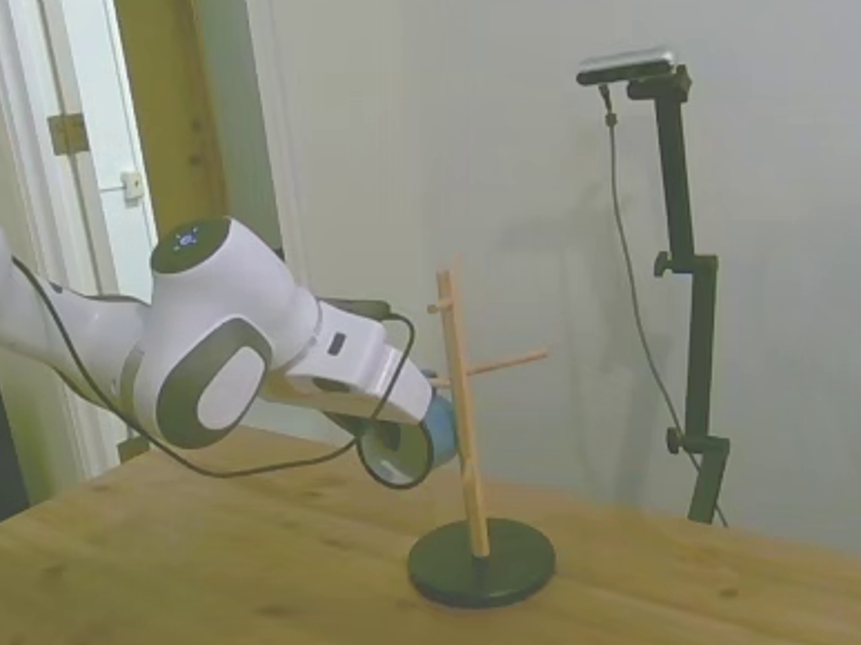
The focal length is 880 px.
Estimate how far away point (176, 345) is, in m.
0.657
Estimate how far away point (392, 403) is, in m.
0.751
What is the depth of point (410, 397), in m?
0.763
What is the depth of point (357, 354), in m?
0.734
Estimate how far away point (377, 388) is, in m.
0.741
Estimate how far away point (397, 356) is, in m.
0.756
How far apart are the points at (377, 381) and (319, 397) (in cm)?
9.6
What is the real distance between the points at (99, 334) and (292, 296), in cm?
16.1
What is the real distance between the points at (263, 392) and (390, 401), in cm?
17.4
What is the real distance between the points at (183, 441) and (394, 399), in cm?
18.6
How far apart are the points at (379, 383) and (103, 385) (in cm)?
22.6
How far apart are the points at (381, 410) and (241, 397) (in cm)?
15.8
